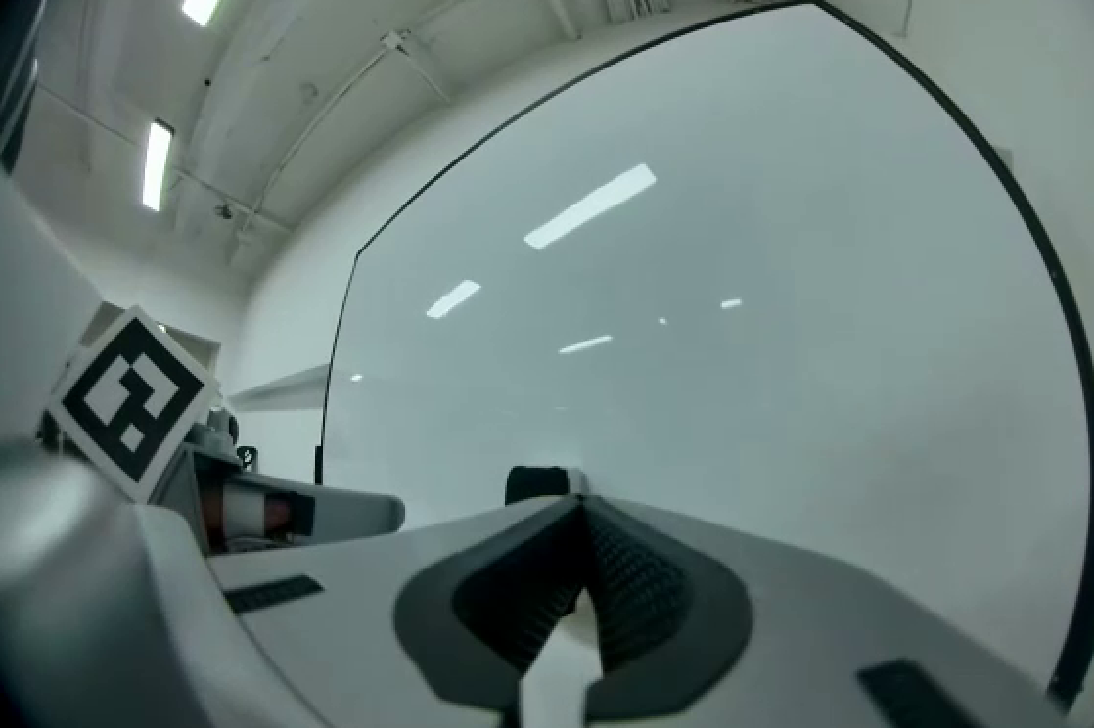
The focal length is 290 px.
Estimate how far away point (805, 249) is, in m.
0.173
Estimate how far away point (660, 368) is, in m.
0.209
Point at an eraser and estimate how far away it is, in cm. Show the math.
Location: (537, 486)
Edge pixels: (505, 485), (586, 485)
Size in the image = 586 - 505 = 81 px
Real size: about 6.1 cm
Distance from the camera = focal length * real size / size in the image = 290 * 6.1 / 81 = 21.8 cm
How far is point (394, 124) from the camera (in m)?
1.474
